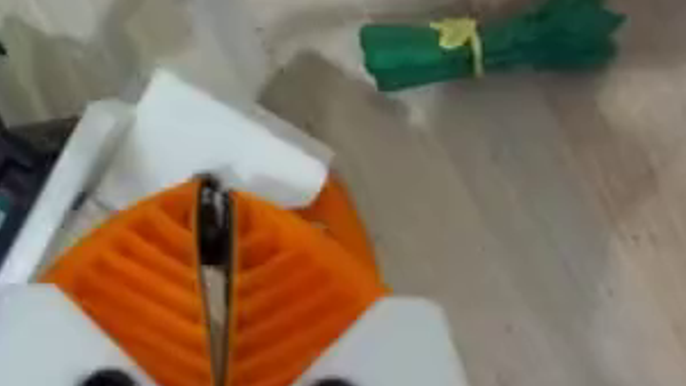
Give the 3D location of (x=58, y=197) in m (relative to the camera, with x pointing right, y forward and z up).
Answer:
(-0.071, 0.200, -0.001)

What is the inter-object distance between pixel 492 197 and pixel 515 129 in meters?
0.03

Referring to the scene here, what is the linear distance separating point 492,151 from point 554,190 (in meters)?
0.03

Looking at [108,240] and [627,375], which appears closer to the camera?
[108,240]

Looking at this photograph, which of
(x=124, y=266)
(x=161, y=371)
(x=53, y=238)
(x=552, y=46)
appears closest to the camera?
(x=161, y=371)

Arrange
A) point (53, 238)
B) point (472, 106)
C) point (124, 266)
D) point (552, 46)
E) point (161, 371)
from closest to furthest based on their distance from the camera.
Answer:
point (161, 371), point (124, 266), point (53, 238), point (552, 46), point (472, 106)

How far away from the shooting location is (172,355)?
0.12 metres

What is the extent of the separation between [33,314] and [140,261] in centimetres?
2.5

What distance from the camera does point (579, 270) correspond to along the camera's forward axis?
38.5 cm

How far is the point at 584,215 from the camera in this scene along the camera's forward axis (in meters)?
0.38

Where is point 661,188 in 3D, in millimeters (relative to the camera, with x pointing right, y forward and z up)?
(129, 374, 2)

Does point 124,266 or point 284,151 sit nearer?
point 124,266

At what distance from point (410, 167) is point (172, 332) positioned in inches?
10.41

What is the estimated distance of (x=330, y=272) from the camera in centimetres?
14.7

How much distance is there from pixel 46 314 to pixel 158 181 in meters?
0.09

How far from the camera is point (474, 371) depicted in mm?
402

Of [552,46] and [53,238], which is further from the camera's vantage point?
[552,46]

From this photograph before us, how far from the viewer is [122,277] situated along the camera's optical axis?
0.459 feet

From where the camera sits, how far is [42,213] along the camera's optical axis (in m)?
0.20

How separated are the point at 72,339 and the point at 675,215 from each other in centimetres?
31.0

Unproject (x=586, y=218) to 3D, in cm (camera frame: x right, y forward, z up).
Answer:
(10.2, 38.1, -1.0)

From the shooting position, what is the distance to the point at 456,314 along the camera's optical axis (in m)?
0.40

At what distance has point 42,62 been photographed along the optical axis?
1.299ft
